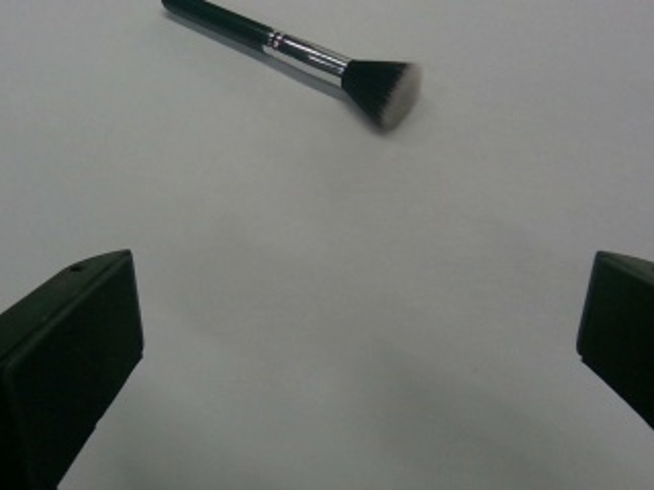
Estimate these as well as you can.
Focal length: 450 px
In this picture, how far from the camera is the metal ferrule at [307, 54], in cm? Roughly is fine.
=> ~20 cm
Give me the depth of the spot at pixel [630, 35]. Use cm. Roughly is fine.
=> ~20 cm
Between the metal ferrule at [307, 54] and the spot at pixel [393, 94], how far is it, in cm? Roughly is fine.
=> ~5 cm
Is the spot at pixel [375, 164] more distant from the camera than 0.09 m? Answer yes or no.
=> Yes
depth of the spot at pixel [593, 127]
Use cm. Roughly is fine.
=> ~19 cm
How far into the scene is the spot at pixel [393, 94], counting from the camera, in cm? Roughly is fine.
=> ~18 cm
